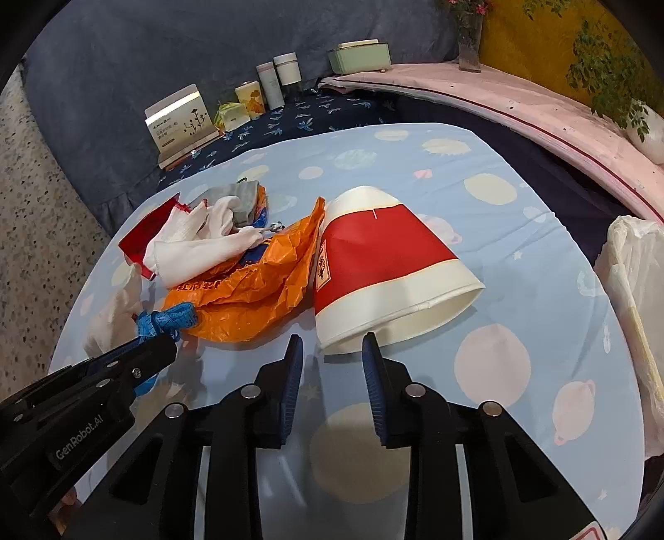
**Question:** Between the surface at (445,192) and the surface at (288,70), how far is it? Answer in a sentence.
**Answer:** The straight-line distance between the surface at (288,70) and the surface at (445,192) is 84.9 centimetres.

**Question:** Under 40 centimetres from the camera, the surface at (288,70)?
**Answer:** No.

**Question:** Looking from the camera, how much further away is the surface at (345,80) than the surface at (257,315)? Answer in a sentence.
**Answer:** The additional distance from the camera to the surface at (345,80), beyond the surface at (257,315), is 49.1 centimetres.

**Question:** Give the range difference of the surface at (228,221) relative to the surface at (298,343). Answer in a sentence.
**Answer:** The surface at (228,221) is farther from the camera than the surface at (298,343) by 7.9 centimetres.

